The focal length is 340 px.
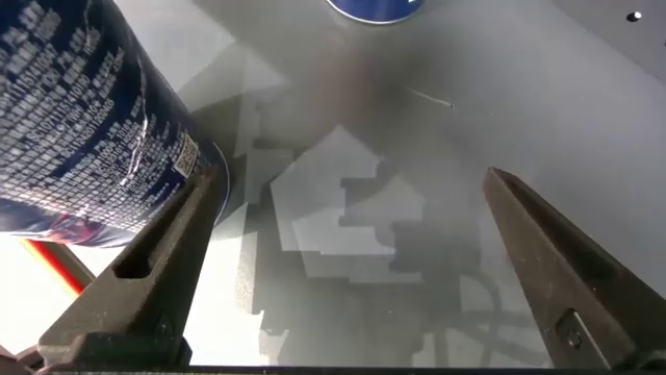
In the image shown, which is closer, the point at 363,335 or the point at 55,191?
the point at 55,191

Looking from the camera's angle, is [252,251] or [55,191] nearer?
[55,191]

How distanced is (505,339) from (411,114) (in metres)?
0.129

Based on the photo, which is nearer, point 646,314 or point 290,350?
point 646,314

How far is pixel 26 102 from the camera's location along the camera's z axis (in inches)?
2.53

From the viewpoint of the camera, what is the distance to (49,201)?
0.083 m

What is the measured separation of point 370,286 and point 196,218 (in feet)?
0.326

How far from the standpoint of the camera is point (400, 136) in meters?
0.195

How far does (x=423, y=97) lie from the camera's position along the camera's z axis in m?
0.205

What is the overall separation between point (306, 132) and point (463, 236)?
4.03 inches

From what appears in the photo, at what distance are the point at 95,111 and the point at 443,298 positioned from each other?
0.162m

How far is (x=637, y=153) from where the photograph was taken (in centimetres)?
21.0

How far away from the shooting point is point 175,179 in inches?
4.71

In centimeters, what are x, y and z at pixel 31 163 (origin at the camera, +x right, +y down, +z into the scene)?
(-6.5, -0.5, 7.2)

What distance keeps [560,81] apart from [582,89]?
0.015m

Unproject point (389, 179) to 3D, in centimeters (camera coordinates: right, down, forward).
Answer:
(3.1, -0.4, 18.6)

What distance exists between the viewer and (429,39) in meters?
0.219

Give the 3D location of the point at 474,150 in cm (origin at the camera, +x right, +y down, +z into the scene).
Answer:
(8.2, -2.2, 19.7)

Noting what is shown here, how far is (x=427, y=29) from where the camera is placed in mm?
221

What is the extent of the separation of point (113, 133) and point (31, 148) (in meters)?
0.019

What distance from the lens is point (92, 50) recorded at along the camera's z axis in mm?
73
